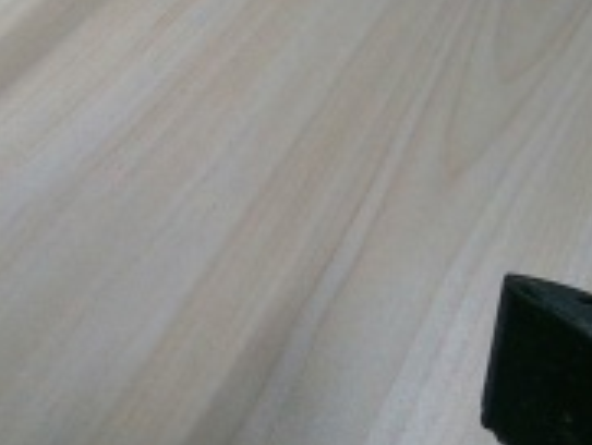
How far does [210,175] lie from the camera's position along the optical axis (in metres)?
0.165

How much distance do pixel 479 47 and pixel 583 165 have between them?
4.3 cm

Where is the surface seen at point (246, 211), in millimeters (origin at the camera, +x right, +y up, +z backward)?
(-12, 3, -164)

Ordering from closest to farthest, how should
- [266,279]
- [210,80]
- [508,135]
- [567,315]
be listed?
[567,315] < [266,279] < [210,80] < [508,135]

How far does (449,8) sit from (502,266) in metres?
0.082

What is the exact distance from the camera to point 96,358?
135mm

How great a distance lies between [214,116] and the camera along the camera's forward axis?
0.569 ft

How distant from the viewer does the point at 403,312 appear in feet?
0.542

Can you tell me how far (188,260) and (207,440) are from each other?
3.9cm

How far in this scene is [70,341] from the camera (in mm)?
135

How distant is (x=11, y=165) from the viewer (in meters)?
0.149

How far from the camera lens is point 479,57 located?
213 mm

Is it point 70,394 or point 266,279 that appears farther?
point 266,279

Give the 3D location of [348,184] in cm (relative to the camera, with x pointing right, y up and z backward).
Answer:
(1.2, 0.9, -17.7)

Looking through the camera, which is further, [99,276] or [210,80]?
[210,80]

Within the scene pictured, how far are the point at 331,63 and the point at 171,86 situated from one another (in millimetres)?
45

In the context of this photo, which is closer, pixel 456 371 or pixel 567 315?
pixel 567 315

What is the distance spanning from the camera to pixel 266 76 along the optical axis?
0.607ft

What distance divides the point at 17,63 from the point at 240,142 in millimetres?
56

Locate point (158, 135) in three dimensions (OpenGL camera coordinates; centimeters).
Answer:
(-3.2, 2.0, -16.5)

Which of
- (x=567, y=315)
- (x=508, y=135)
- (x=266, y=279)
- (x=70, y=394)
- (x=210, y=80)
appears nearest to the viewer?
(x=567, y=315)

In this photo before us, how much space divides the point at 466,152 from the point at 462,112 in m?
0.013

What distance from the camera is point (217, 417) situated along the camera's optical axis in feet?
0.455
